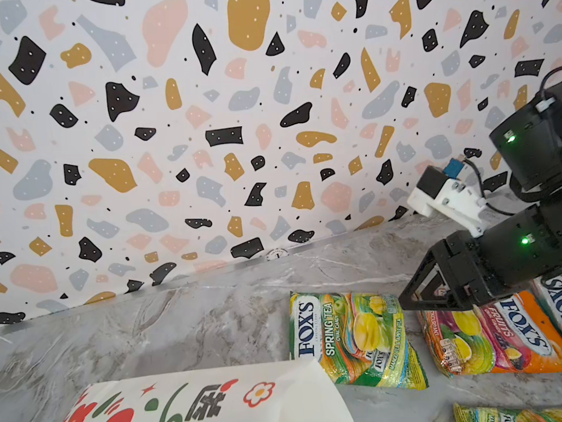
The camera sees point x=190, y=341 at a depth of 47.8 cm.
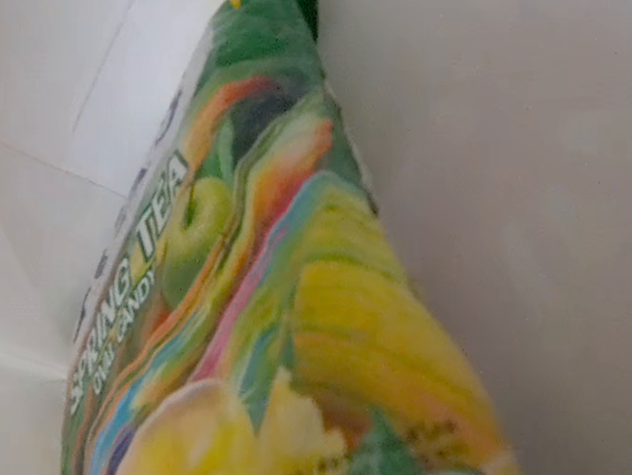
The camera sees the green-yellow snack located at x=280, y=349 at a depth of 8.8 cm.
